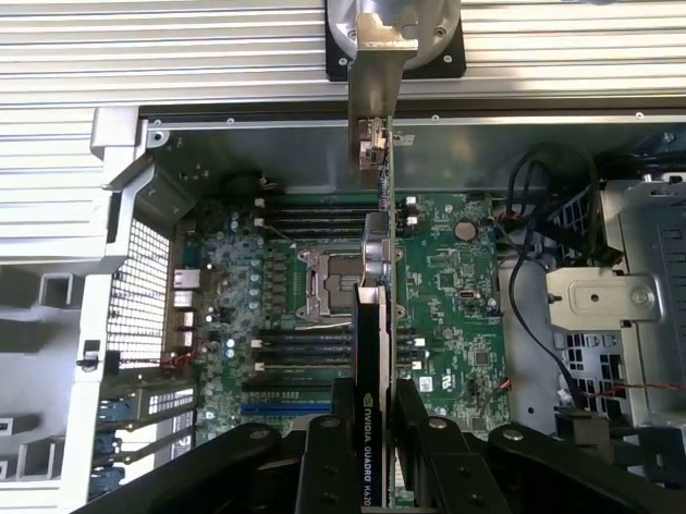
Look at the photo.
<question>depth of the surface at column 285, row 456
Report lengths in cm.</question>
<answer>It's roughly 10.7 centimeters from the lens.</answer>
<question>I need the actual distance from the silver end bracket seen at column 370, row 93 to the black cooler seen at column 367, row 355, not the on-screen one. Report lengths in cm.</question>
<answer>Looks like 10.3 centimeters.</answer>
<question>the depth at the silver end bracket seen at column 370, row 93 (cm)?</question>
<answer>17.3 centimeters from the camera.</answer>
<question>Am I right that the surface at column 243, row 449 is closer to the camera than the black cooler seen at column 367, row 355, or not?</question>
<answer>yep</answer>
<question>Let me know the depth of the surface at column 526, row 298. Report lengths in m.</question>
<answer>I'd estimate 0.416 meters.</answer>
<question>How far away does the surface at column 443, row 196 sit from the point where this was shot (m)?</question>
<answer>I'd estimate 0.430 meters.</answer>
